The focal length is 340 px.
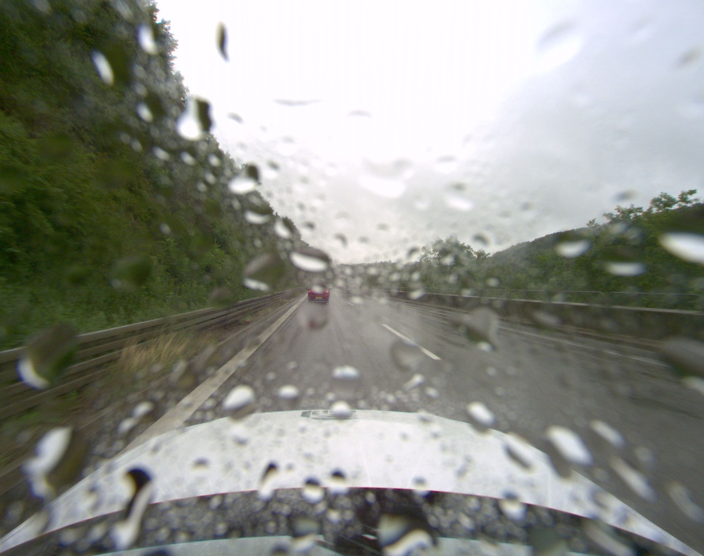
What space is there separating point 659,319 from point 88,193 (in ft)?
42.9

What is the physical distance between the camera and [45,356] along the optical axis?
3.55 meters

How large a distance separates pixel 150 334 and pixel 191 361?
0.85m

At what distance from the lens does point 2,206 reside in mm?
4954

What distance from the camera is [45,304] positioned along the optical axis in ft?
17.8

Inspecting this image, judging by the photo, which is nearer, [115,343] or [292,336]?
[115,343]

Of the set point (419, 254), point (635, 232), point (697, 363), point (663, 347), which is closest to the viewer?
point (697, 363)

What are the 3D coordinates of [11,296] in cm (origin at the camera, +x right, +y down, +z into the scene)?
(-511, 27, 462)

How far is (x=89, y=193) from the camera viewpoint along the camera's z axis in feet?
22.1

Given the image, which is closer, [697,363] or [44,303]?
[44,303]

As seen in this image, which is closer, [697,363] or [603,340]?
[697,363]

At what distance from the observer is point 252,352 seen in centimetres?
729

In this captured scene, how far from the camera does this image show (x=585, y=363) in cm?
675

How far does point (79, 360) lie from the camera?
13.3 feet

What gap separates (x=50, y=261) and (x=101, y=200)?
248cm

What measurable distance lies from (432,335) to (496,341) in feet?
5.47

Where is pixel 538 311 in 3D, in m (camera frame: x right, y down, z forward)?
(6.73, 1.20, 12.95)

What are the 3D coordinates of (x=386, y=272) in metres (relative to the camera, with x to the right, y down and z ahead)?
(6.92, -1.03, 73.10)

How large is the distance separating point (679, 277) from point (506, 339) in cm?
976

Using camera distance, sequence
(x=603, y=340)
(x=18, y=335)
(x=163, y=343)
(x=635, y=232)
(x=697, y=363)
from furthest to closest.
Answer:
(x=635, y=232)
(x=603, y=340)
(x=697, y=363)
(x=163, y=343)
(x=18, y=335)

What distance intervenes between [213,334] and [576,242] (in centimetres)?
2098

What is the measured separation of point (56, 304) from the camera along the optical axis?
5.50m

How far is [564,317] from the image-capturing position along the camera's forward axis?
1159 cm
